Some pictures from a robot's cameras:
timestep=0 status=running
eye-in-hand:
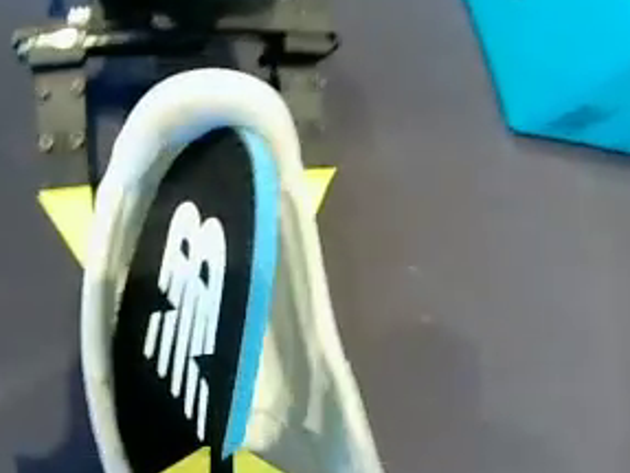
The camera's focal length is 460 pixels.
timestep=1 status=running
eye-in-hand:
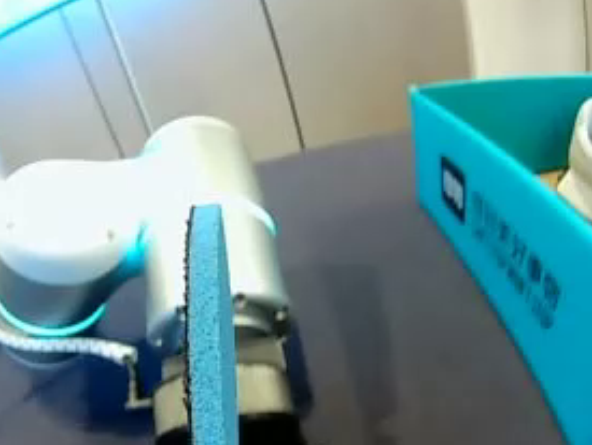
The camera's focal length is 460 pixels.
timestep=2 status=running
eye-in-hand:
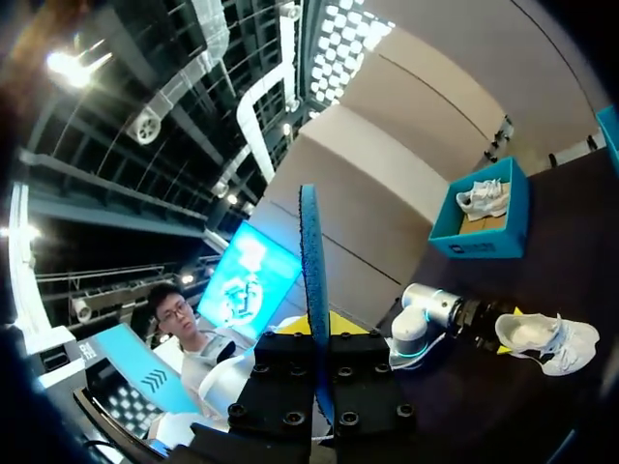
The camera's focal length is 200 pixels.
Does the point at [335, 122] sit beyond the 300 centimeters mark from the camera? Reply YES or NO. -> NO
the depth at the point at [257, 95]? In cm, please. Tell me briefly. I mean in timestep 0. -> Looks like 11.1 centimeters.
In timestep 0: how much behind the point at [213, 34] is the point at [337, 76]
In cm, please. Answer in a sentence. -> It's 9.6 centimeters farther away.
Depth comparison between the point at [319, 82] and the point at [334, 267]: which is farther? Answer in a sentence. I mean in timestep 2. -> The point at [319, 82] lies farther out.
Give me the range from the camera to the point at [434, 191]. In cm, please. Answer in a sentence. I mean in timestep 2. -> It's about 189.5 centimeters away.
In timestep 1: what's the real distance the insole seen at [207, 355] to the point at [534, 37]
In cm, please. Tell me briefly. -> Roughly 181.7 centimeters.
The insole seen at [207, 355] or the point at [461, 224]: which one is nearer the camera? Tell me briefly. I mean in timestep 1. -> the insole seen at [207, 355]
